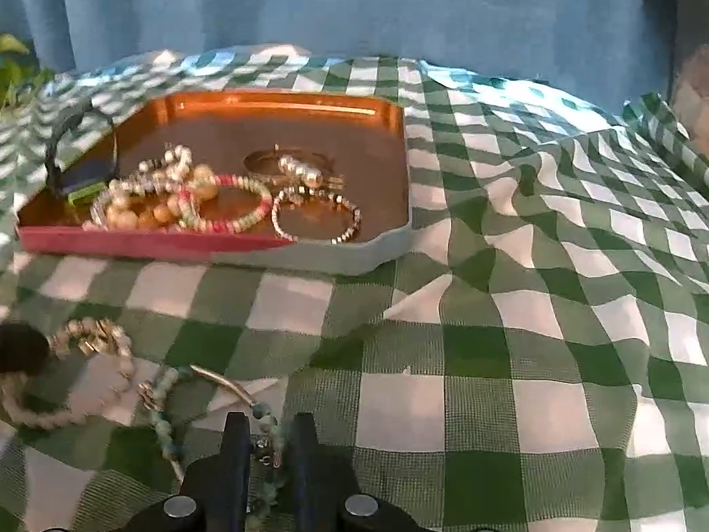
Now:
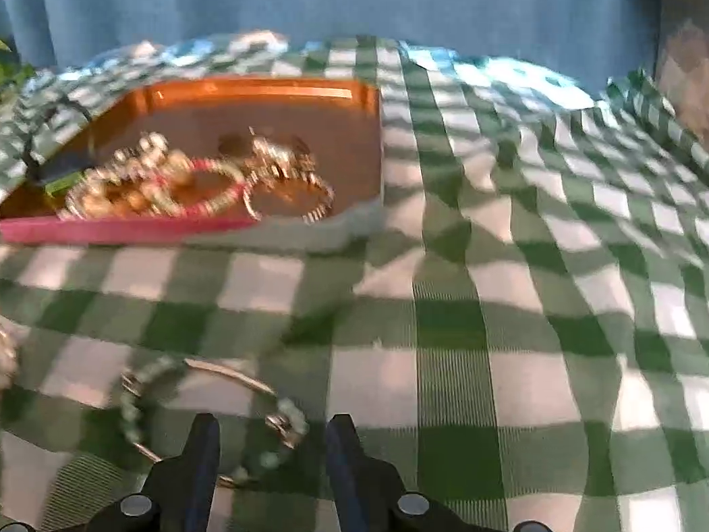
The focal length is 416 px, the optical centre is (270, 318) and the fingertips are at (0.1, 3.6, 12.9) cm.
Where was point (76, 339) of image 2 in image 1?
[101, 353]
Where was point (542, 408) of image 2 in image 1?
[562, 435]
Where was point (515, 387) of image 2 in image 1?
[536, 415]
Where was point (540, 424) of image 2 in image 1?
[560, 451]
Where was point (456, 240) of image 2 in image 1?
[480, 265]
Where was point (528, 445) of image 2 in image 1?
[549, 471]
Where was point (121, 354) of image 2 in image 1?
[147, 371]
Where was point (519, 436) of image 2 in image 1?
[540, 462]
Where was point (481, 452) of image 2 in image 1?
[505, 478]
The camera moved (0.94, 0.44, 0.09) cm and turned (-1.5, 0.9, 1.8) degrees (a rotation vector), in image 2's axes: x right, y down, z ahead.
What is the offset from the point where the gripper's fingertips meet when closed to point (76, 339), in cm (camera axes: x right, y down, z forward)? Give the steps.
Match in image 1: (101, 353)
Lens distortion: too large to triangulate
Depth by eye ≈ 16.6 cm
Right of the camera ≈ -8.4 cm
Down from the camera ≈ 0.9 cm
From the fingertips = (right, down, depth) - fingertips = (-8.4, 0.9, 16.6) - (0.1, 3.6, 12.9) = (-8.5, -2.7, 3.7) cm
If I closed now, would that point be between the fingertips? no
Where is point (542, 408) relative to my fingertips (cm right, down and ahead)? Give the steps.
Match in image 1: (562, 435)
Lens distortion: too large to triangulate
Depth by eye ≈ 11.7 cm
Right of the camera ≈ 9.3 cm
Down from the camera ≈ 3.0 cm
From the fingertips = (right, down, depth) - fingertips = (9.3, 3.0, 11.7) - (0.1, 3.6, 12.9) = (9.2, -0.6, -1.2) cm
If I closed now, would that point be between the fingertips? no
